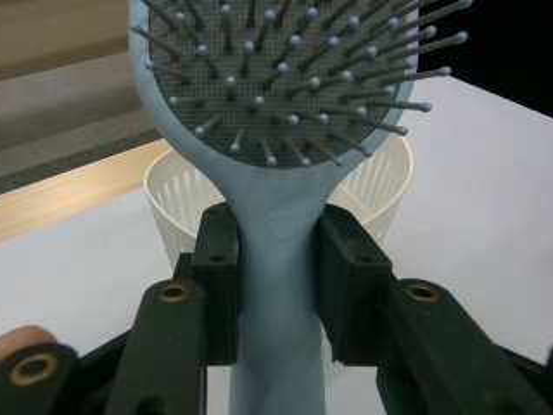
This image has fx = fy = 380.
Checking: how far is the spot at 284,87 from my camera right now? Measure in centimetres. 8.4 cm.
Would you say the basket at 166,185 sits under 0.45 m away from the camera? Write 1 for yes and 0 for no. 1
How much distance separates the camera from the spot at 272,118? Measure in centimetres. 8.4 cm.
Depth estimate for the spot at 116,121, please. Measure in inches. 70.6 in.
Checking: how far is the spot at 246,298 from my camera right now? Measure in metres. 0.093 m.
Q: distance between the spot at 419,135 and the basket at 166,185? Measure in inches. 12.4 in.
